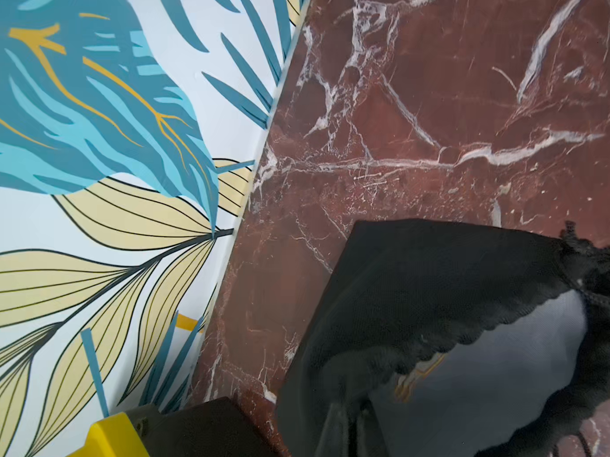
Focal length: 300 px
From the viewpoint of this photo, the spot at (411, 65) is 336 mm away.
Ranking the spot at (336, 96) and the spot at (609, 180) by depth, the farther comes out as the spot at (336, 96).
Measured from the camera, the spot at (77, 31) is 343 mm away.
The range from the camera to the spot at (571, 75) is 234 mm.
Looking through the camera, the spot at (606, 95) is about 216 mm away.
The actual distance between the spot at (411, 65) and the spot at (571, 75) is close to 158 mm.
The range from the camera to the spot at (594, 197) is 211 mm.
